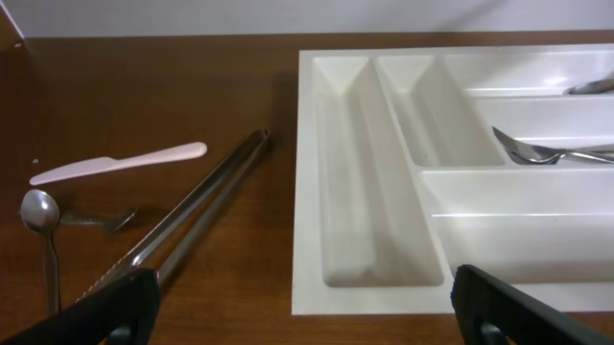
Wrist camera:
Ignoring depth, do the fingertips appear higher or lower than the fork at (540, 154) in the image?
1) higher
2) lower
2)

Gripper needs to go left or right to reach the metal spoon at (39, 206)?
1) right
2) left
2)

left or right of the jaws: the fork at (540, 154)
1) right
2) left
1)

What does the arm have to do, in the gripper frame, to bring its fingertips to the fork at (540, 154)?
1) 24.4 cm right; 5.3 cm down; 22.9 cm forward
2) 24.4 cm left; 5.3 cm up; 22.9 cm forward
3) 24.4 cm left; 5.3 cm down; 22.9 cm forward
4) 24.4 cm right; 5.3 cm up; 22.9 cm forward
1)

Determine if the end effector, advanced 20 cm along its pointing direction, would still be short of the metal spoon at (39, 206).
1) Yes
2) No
2)

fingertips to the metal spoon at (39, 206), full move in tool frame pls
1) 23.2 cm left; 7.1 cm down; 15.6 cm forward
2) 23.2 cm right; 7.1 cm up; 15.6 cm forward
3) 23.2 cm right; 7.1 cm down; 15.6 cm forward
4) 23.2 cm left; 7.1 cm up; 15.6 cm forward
1)

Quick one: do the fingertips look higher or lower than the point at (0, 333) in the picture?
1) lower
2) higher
2)

